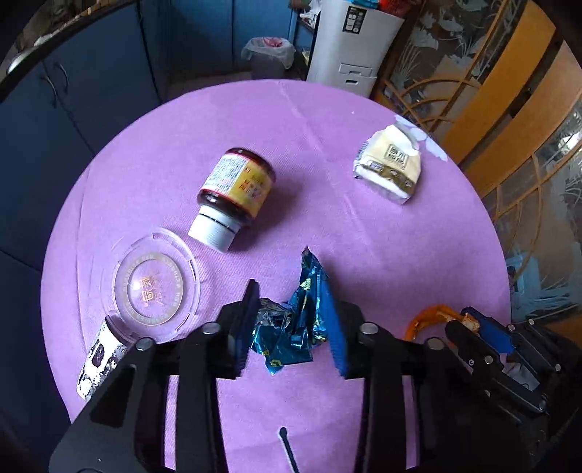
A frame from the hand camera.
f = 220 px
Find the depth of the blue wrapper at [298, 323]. 12.4 centimetres
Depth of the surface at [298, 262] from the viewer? 16.4 centimetres
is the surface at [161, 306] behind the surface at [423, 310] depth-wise No
